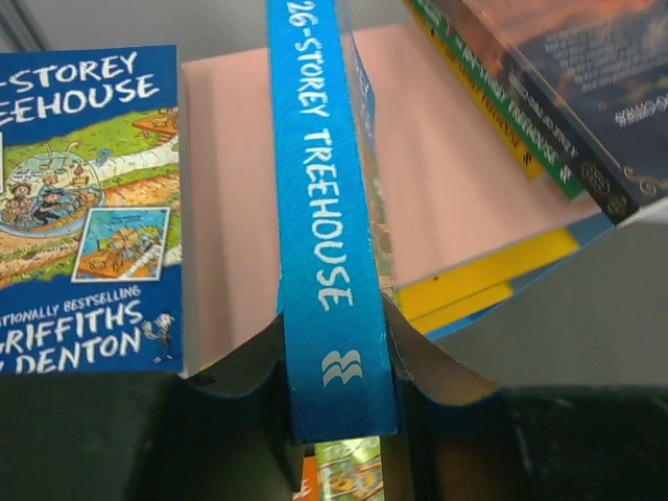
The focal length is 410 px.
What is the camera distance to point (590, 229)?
394mm

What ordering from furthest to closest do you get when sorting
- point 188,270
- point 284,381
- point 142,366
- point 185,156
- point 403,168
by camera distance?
1. point 403,168
2. point 185,156
3. point 188,270
4. point 142,366
5. point 284,381

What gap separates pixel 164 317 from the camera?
6.80 inches

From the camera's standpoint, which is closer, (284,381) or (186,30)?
(284,381)

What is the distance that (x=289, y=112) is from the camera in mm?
111

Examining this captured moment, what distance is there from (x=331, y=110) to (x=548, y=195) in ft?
0.672

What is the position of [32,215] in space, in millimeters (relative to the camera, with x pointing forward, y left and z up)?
(190, 144, 17)

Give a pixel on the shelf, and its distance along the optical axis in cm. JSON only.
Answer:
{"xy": [459, 157], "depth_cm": 26.9}

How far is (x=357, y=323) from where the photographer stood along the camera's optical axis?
0.090m

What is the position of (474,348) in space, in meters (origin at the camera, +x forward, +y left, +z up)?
(0.635, -0.211, -0.151)

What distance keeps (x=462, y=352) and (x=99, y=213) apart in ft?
1.842

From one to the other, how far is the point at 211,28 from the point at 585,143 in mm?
430

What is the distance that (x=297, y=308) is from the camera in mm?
90

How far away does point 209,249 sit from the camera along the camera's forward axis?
22.0 cm

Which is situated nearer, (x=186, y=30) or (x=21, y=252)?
(x=21, y=252)

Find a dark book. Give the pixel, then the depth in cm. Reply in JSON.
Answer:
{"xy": [569, 88], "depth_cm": 21.8}

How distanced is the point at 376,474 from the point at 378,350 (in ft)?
1.680

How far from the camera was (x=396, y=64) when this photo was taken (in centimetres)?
30.3

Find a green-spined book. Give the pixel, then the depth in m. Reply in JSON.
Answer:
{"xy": [516, 115], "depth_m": 0.248}

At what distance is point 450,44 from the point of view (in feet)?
0.917
